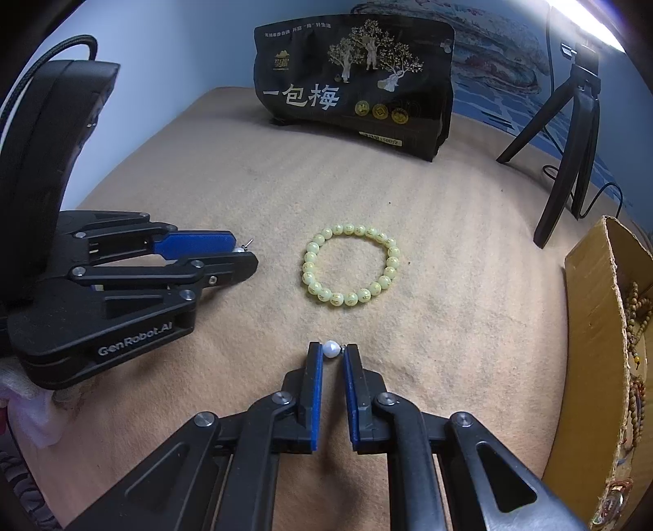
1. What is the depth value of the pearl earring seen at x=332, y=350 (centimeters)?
12.4 cm
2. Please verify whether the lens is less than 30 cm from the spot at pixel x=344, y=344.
Yes
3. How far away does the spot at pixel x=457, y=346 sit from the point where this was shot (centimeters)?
12.4 cm
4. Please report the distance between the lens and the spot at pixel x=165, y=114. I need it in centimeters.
33.2 cm
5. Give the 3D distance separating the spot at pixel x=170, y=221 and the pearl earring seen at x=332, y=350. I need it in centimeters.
18.4 cm
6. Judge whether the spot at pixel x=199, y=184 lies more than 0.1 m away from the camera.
Yes
